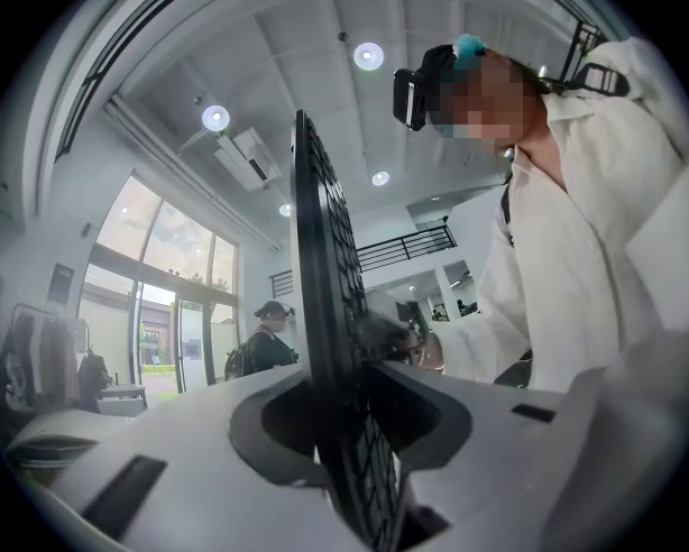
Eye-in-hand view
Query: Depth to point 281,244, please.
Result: about 239.1 inches
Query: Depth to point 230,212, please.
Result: about 156.6 inches
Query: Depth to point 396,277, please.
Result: about 187.9 inches
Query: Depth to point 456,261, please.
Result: about 180.6 inches
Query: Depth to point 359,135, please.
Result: about 156.8 inches
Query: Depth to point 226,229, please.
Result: about 168.5 inches
